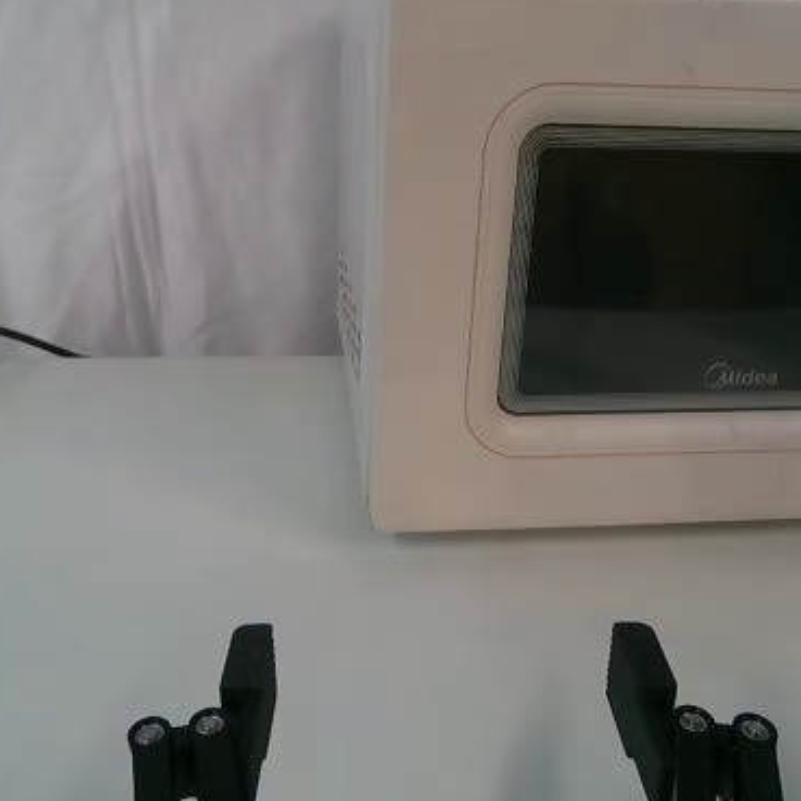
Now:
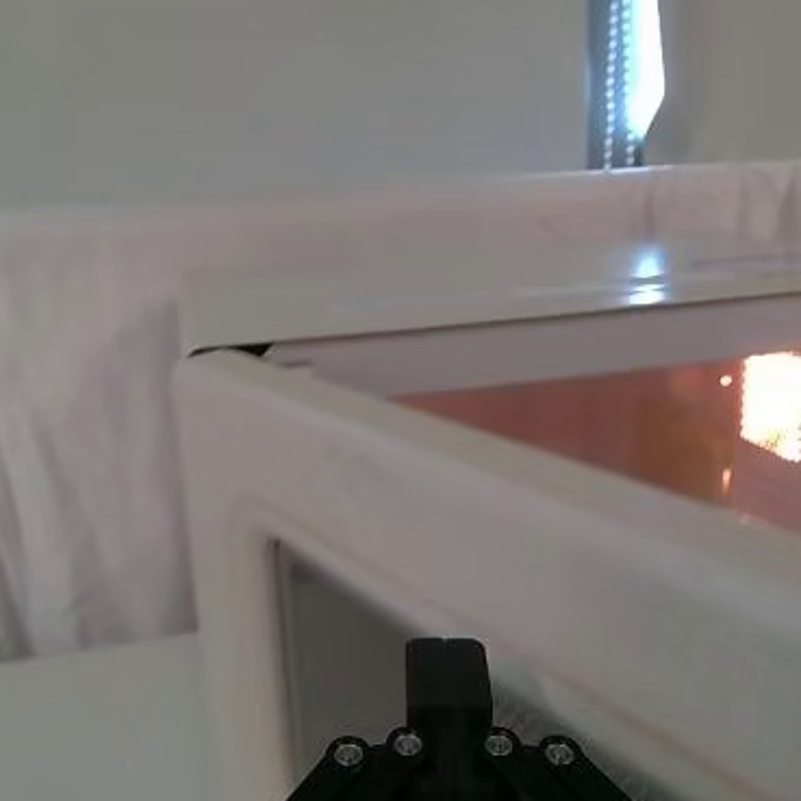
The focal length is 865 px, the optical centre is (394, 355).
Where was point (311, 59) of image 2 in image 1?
out of view
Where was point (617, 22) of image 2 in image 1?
out of view
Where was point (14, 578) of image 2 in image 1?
[152, 289]
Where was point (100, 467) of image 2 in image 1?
[244, 189]
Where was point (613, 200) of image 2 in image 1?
out of view
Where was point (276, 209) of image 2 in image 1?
out of view
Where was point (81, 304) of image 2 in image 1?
[240, 14]
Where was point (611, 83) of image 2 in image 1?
out of view
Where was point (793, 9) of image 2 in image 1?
out of view
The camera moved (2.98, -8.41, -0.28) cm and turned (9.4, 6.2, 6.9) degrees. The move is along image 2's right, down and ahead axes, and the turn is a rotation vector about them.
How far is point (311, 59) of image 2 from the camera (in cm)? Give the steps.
In image 1: out of view, so can't triangulate
Depth: about 86.0 cm
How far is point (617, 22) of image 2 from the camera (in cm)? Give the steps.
In image 1: out of view, so can't triangulate
Depth: about 92.3 cm
